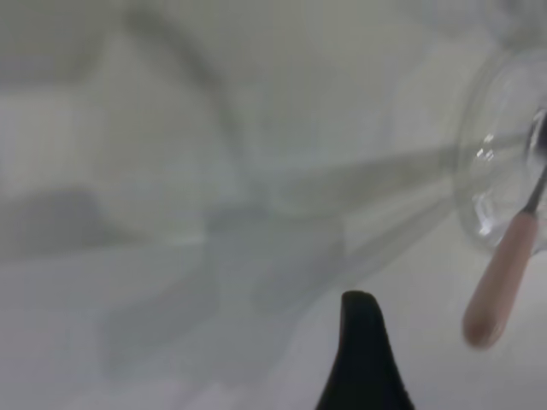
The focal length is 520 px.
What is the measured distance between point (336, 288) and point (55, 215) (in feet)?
0.330

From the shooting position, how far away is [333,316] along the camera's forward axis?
0.630 ft

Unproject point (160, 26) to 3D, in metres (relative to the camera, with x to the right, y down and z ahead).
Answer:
(-0.031, -0.048, 0.137)

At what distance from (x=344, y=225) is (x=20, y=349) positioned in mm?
108

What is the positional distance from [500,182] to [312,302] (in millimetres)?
109

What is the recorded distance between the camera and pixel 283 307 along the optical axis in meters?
0.177

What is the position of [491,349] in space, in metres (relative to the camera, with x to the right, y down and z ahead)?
(0.104, 0.068, 0.258)

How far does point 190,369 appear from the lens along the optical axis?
160 millimetres

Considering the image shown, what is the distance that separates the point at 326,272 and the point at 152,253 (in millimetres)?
67

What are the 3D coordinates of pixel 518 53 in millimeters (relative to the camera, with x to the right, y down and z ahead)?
(100, -66, 222)

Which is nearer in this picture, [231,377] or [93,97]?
[93,97]

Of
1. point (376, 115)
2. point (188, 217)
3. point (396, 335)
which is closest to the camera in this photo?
point (188, 217)

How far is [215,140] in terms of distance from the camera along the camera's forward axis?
0.497 ft

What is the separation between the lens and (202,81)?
14.6 cm

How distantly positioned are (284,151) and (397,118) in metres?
0.051

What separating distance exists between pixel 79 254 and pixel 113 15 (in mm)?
60

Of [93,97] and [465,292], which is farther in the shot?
[465,292]

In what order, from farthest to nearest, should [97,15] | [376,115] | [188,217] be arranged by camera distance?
[376,115], [188,217], [97,15]

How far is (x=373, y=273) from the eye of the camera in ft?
0.657

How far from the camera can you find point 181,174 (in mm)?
147

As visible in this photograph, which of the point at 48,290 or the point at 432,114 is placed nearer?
the point at 48,290

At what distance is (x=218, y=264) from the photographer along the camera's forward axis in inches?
6.28

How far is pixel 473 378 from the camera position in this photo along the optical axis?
253mm
